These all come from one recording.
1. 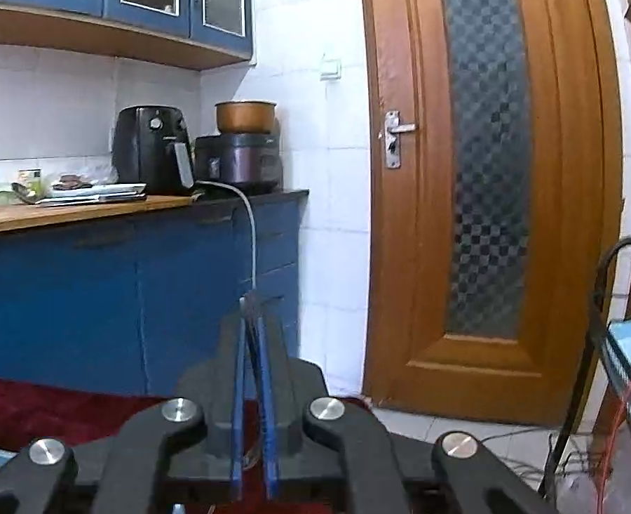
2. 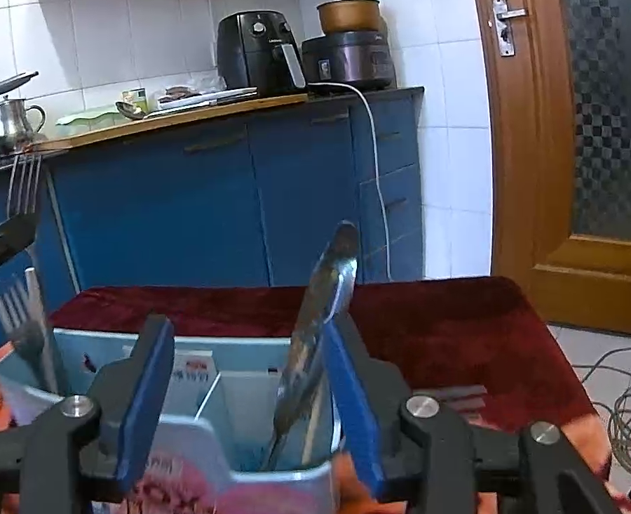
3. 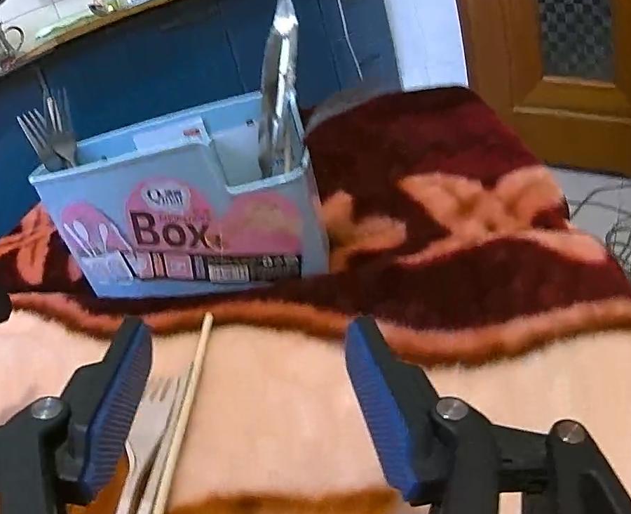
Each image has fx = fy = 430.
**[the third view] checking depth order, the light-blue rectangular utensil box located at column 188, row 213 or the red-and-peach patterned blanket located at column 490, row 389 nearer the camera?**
red-and-peach patterned blanket

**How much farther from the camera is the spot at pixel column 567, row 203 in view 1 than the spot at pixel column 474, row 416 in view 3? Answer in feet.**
3.6

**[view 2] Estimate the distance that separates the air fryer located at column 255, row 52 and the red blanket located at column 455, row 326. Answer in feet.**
3.4

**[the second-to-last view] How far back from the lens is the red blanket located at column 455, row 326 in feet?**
1.3

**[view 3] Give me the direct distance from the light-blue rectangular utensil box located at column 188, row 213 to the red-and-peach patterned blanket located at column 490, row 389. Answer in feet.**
0.6

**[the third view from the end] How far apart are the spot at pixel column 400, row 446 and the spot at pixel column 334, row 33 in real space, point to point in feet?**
5.2

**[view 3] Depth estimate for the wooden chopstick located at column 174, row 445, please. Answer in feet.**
0.6

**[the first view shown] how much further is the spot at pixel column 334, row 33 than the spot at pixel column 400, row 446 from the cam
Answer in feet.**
4.4

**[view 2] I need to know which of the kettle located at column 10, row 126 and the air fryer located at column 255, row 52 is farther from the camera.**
air fryer

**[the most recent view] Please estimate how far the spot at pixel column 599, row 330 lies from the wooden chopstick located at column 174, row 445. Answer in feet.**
0.7

